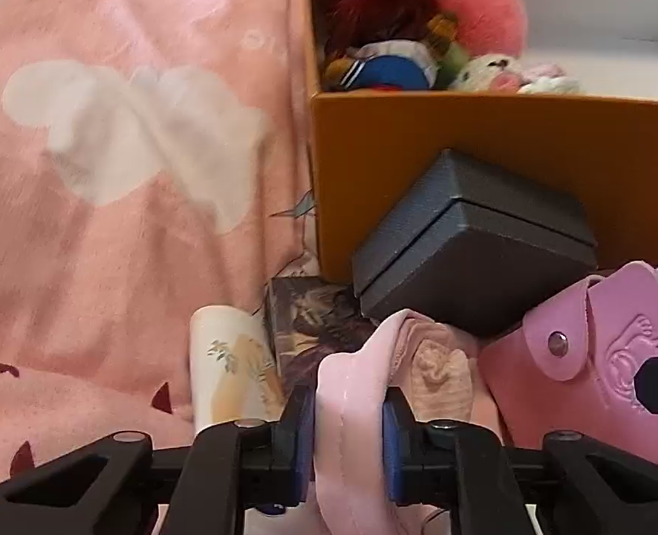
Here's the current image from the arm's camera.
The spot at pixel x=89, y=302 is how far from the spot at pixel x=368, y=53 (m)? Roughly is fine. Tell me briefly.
It comes to 0.19 m.
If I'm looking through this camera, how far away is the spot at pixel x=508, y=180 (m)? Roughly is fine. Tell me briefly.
About 0.20 m from the camera.
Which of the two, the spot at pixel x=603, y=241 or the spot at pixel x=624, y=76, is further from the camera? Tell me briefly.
The spot at pixel x=624, y=76.
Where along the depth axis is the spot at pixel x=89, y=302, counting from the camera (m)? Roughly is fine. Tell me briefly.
The camera is 0.21 m from the spot at pixel x=89, y=302.
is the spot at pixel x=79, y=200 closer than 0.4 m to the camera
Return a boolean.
true
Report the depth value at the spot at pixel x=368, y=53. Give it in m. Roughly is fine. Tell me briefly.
0.29 m or so.
